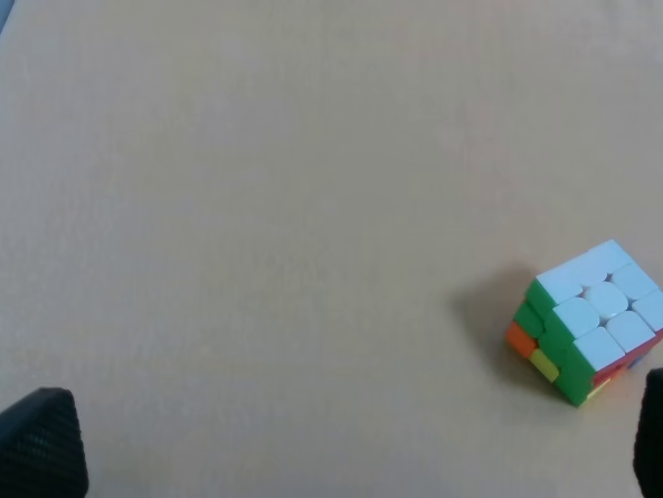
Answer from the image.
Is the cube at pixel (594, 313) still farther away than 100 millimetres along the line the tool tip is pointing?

yes

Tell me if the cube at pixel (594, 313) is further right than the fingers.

yes

